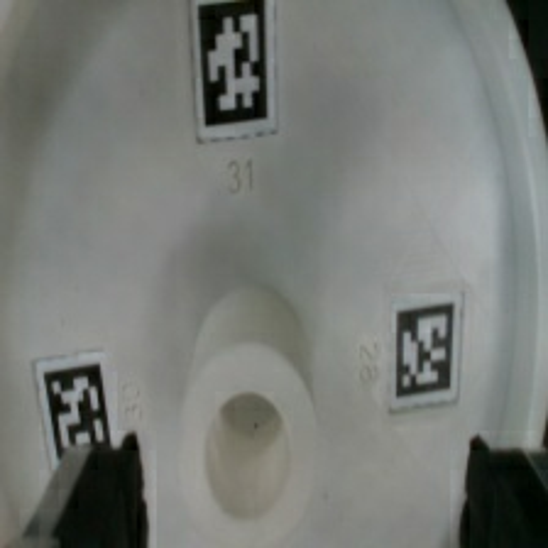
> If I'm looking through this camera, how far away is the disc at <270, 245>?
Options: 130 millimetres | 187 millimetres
130 millimetres
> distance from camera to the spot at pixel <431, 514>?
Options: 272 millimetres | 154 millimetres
154 millimetres
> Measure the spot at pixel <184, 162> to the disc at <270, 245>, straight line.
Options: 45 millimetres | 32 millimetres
32 millimetres
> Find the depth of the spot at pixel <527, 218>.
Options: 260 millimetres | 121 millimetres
121 millimetres
